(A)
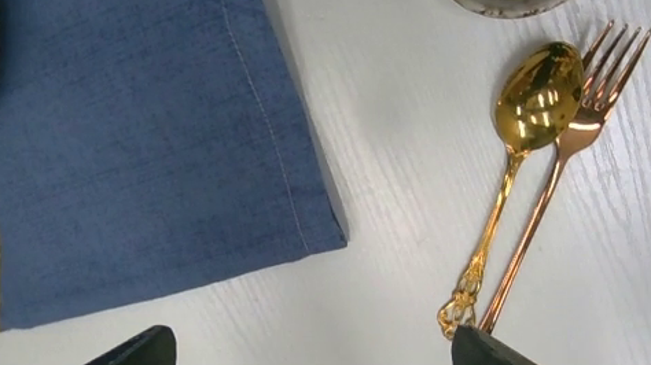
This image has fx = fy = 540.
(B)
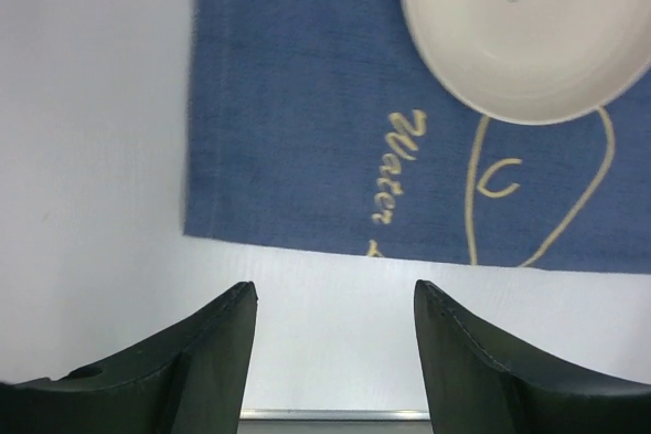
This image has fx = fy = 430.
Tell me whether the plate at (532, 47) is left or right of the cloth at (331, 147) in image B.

right

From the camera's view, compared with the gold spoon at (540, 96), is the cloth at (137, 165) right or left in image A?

left

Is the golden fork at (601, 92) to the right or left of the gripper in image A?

right

